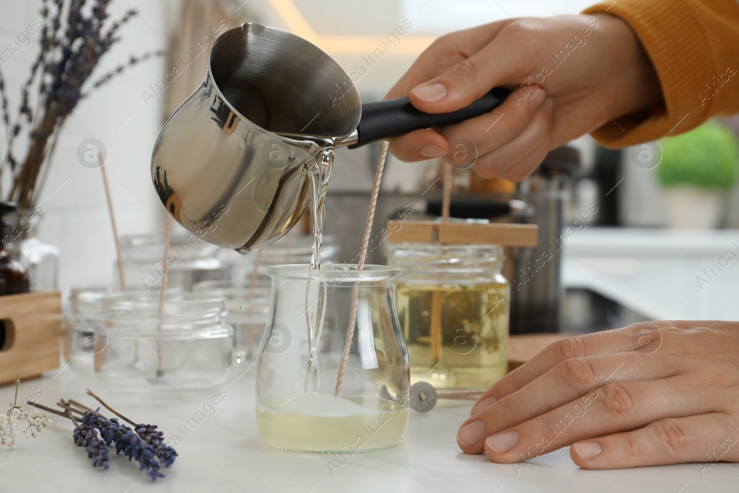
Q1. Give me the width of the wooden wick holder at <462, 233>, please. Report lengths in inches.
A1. About 0.5 in across.

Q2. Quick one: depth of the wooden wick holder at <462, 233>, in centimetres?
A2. Approximately 66.6 cm.

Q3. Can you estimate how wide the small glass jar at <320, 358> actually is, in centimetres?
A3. 7.2 cm wide.

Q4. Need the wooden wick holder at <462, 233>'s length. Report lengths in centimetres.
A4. It's 9.4 cm long.

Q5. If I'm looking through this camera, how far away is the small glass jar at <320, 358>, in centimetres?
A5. Somewhere near 51.2 cm.

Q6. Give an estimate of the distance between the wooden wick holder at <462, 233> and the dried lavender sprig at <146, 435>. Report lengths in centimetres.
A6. They're about 25.5 cm apart.

